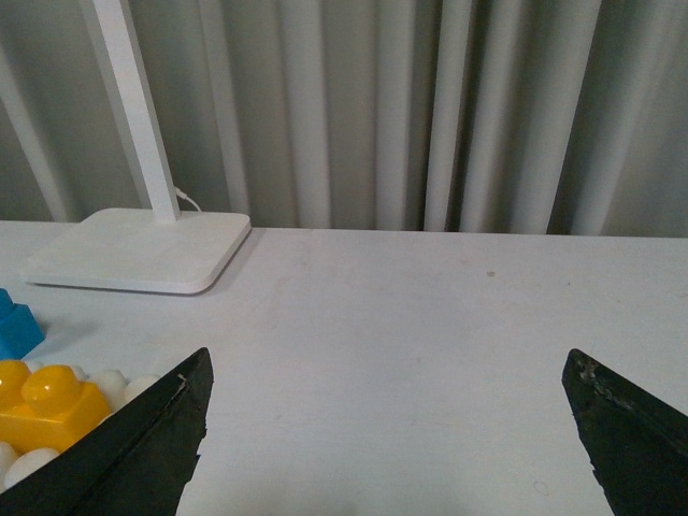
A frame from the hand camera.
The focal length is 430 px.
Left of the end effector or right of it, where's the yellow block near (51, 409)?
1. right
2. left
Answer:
2
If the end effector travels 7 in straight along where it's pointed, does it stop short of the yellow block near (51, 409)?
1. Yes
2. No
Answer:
2
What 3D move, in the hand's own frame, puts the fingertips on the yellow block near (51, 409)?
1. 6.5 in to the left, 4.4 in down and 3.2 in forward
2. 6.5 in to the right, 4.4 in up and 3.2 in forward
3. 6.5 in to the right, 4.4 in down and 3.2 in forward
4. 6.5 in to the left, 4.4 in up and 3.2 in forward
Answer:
1
